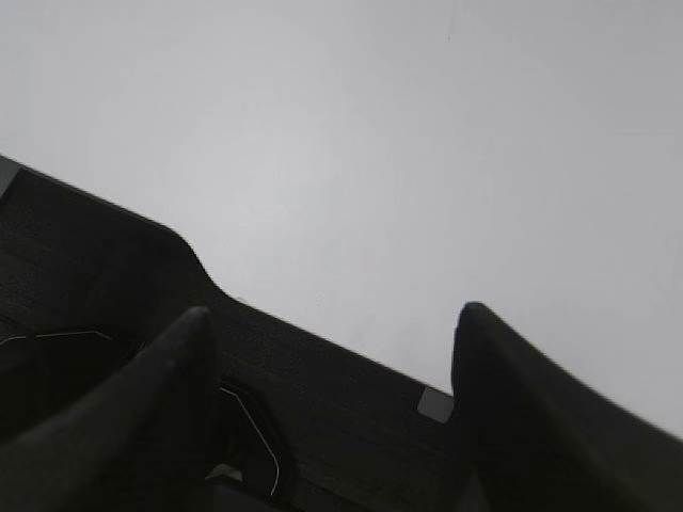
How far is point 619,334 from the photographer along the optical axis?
0.309 meters

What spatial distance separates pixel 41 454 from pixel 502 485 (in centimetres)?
7.4

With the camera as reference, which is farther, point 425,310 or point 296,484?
point 296,484

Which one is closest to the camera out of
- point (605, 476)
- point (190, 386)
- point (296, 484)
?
point (605, 476)

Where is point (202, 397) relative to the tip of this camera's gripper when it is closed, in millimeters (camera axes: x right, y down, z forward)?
(-28, 7, -14)

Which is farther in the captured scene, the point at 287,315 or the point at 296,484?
the point at 296,484

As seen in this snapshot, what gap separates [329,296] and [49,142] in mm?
204

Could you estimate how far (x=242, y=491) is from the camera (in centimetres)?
25.8

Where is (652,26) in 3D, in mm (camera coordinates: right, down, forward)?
(217, -148, 371)

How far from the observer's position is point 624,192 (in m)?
0.335

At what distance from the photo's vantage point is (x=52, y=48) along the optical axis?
35.5 cm

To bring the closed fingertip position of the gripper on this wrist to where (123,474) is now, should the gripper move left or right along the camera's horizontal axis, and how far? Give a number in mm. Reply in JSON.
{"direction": "left", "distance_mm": 28}

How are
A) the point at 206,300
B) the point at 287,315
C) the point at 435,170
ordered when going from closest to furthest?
the point at 287,315 → the point at 435,170 → the point at 206,300

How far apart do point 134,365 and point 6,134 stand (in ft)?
1.037

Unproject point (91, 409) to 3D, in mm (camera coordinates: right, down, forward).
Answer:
(-37, 26, 78)

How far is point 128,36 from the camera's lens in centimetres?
35.9

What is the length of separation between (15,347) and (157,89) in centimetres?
67.8

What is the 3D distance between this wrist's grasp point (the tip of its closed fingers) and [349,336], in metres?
0.187

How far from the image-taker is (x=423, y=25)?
0.367 meters

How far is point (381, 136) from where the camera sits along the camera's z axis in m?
0.342

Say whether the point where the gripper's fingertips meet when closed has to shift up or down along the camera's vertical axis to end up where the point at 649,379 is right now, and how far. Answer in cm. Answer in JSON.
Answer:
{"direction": "down", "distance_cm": 5.7}

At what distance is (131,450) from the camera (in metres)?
0.073

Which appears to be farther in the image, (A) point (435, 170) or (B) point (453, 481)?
(B) point (453, 481)

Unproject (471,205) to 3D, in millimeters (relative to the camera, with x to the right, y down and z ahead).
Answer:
(80, -19, 330)

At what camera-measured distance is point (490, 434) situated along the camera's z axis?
0.099 m

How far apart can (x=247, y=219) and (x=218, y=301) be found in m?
0.703

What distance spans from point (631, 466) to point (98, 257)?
1.070 m
